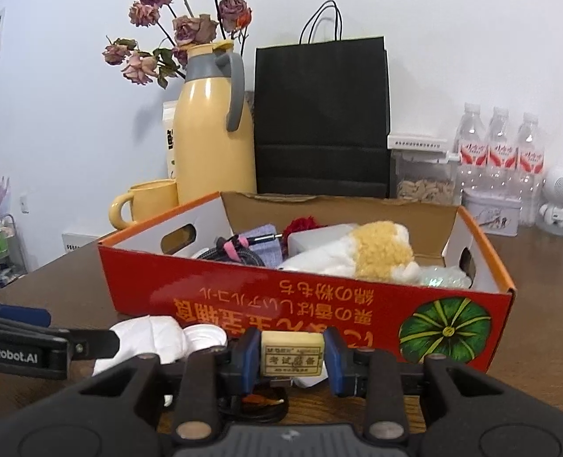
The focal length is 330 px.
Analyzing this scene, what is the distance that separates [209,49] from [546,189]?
0.663 m

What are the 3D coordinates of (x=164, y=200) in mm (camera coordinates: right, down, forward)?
(-203, -51, 544)

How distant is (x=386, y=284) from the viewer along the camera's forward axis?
6.99 inches

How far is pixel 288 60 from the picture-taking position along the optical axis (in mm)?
559

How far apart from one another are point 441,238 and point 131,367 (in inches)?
14.90

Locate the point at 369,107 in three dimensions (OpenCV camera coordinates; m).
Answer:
(0.147, -0.208, 0.518)

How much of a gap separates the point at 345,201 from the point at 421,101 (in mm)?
348

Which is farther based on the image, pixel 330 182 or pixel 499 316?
pixel 330 182

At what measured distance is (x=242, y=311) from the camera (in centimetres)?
22.2

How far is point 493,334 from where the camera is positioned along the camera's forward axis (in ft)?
0.531

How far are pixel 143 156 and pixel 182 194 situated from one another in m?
0.433

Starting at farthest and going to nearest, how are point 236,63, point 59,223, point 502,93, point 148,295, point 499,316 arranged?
point 59,223, point 502,93, point 236,63, point 148,295, point 499,316

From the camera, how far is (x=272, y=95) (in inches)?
23.15

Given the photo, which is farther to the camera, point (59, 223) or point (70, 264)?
point (59, 223)

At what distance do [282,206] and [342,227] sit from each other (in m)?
0.105

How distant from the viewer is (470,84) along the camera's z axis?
52.7 centimetres

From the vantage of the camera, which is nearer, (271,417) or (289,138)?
(271,417)

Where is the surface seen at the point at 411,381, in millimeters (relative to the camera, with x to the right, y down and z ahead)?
(38, 44, 83)

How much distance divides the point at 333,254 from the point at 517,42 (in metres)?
0.636

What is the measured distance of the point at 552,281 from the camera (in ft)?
0.990

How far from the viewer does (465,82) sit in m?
0.531

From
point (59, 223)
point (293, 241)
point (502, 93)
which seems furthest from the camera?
point (59, 223)

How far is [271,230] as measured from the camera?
1.204ft
